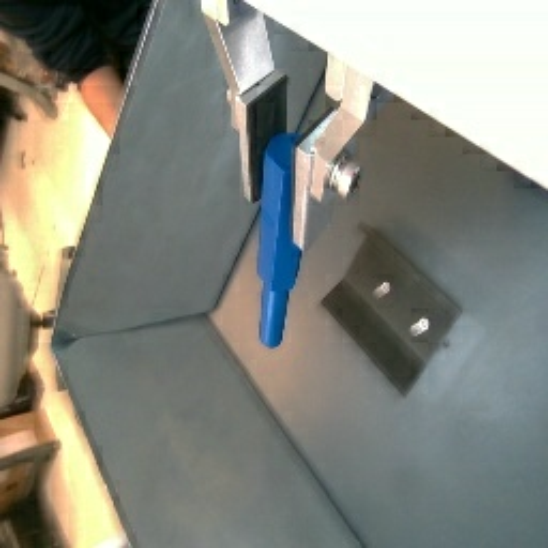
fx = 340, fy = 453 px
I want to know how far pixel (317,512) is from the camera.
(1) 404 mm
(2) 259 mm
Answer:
(1) 404 mm
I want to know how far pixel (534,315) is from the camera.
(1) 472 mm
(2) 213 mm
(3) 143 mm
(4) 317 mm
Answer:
(4) 317 mm
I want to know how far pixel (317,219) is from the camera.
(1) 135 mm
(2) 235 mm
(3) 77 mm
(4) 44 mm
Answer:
(1) 135 mm
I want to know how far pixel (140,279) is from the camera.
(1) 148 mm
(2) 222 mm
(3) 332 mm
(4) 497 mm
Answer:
(4) 497 mm
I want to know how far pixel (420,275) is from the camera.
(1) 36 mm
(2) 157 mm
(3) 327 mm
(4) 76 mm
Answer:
(3) 327 mm
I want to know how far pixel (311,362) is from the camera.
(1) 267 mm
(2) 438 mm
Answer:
(2) 438 mm
